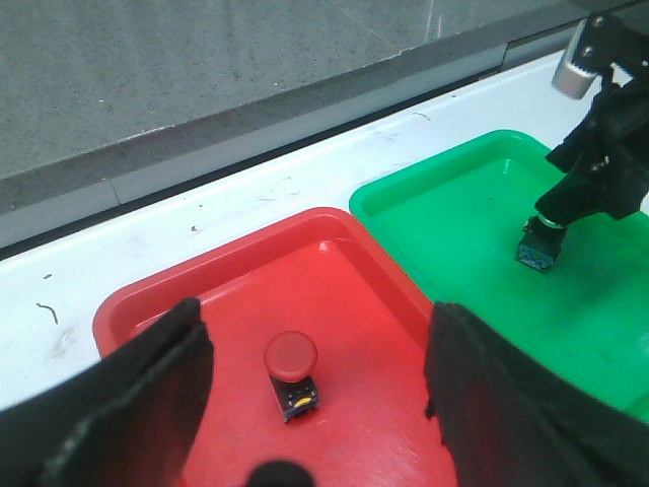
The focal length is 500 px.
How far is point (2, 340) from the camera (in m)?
0.449
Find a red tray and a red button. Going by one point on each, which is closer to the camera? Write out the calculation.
Red tray: pixel (311, 274), depth ~ 49.7 cm
Red button: pixel (291, 352), depth ~ 35.3 cm
Comparison: 35.3 < 49.7
Answer: red button
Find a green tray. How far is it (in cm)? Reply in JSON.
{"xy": [447, 215], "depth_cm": 55.6}
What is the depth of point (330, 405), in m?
0.405
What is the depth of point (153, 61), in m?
0.602
